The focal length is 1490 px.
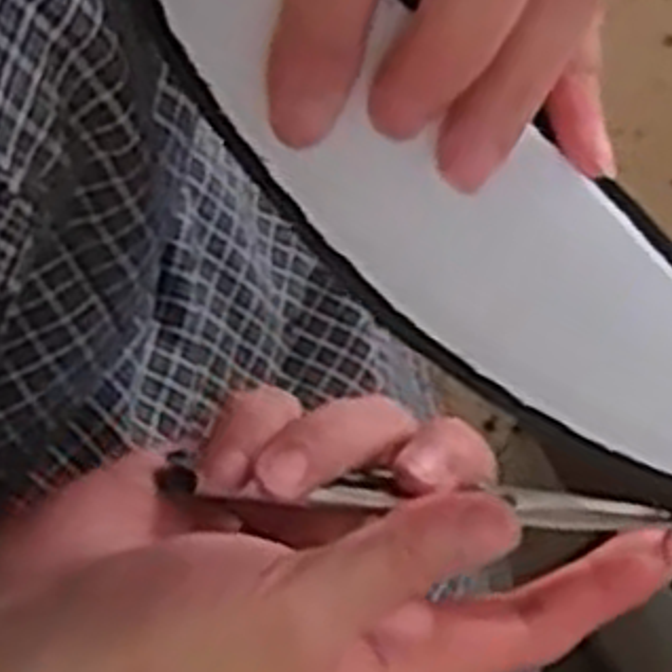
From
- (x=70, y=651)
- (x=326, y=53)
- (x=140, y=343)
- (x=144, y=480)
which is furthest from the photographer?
(x=140, y=343)

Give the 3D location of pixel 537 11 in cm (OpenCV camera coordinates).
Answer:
(3.7, -5.9, 27.3)

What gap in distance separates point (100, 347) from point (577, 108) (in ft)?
0.40

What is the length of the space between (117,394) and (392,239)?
0.12 meters

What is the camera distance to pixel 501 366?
32.3cm

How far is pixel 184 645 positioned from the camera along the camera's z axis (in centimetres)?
30.8

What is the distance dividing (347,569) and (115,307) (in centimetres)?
8.0

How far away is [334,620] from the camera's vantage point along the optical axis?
0.32 meters

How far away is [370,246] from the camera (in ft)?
1.02

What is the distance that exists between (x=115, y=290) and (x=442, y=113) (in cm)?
9.2

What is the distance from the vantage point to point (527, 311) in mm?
319

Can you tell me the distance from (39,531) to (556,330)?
12.2 centimetres

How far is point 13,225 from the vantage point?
0.27 meters

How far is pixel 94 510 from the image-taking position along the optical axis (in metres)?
0.34

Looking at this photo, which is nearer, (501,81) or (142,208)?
(501,81)

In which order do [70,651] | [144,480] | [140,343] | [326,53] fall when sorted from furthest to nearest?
1. [140,343]
2. [144,480]
3. [70,651]
4. [326,53]

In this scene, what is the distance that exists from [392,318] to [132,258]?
2.35 inches

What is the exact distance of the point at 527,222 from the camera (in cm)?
31.4

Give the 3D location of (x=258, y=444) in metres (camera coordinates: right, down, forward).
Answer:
(-0.017, 0.025, 0.337)

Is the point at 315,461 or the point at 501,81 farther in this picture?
the point at 315,461

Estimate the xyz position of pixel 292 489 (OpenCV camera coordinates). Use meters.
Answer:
(-0.010, 0.034, 0.335)

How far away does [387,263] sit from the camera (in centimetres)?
31.4

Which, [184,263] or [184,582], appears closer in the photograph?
[184,582]
